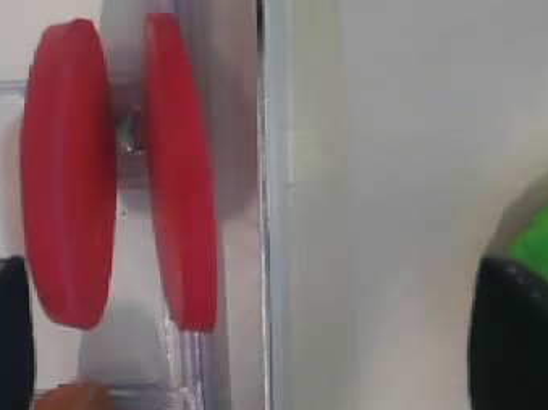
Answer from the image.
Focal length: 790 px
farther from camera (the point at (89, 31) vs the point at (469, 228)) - The point at (469, 228)
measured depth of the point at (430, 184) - 26.3 centimetres
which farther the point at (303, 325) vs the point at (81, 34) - The point at (303, 325)
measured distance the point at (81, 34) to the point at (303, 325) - 13.8 centimetres
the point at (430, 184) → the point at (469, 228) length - 2.1 centimetres
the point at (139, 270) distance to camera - 27.4 centimetres
